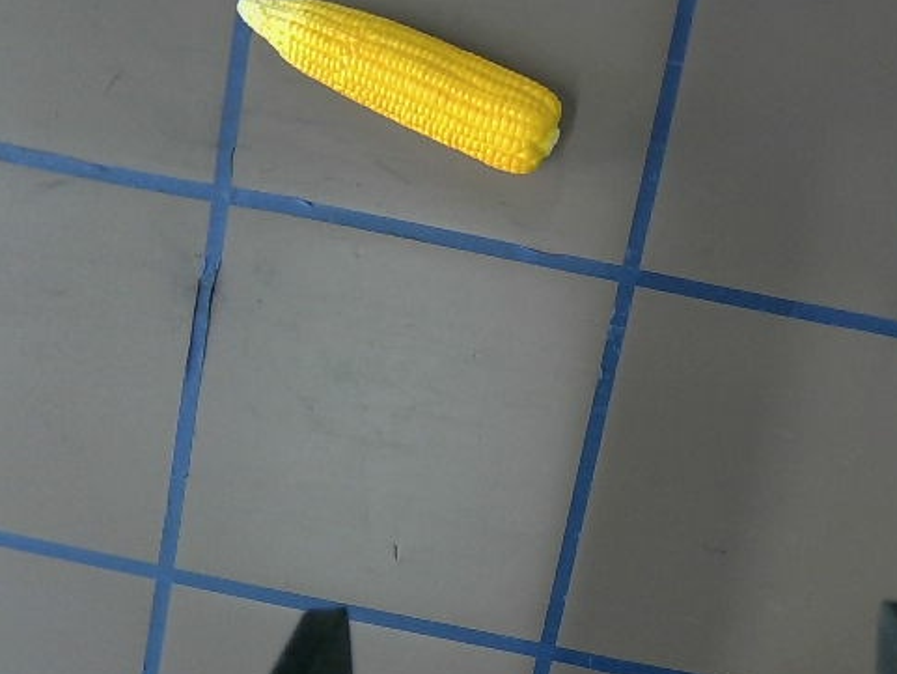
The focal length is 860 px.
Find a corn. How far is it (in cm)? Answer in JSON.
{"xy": [437, 88], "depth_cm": 44.2}
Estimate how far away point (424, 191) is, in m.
0.495
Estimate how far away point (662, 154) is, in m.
0.488
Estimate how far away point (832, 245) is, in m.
0.493
